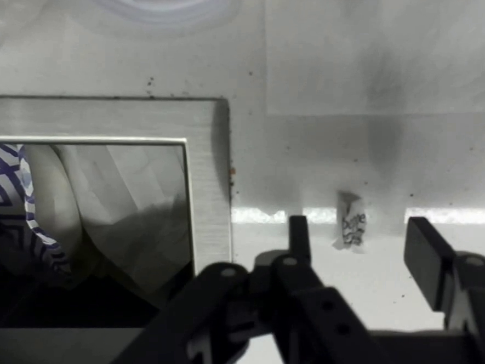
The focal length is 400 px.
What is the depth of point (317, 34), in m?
0.151
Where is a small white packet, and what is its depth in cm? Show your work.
Position in the image: (353, 225)
Edge pixels: (336, 220), (366, 222)
Apparent span = sqrt((366 - 336)**2 + (222 - 220)**2) = 30 px
True span ~ 1.4 cm
Distance from the camera = focal length * true span / apparent span = 400 * 1.4 / 30 = 18.7 cm
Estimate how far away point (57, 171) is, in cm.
33.7
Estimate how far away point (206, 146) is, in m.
0.165
